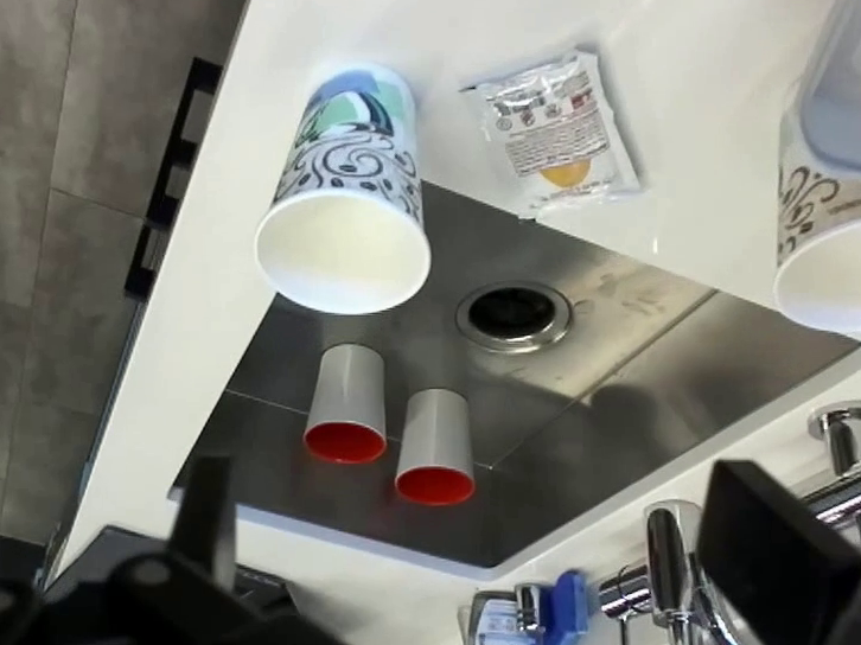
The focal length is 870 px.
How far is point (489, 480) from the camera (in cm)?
109.4
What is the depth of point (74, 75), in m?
1.499
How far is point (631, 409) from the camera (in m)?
0.906
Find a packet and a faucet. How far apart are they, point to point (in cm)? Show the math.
Packet: at (547, 110), depth ≈ 46.2 cm
Faucet: at (662, 588), depth ≈ 79.8 cm
Gap across the image ≈ 38.3 cm
Depth gap = 79.8 − 46.2 = 33.6 cm
Total distance = √(gap across the image² + depth gap²) = √(38.3² + 33.6²) = 50.9 cm
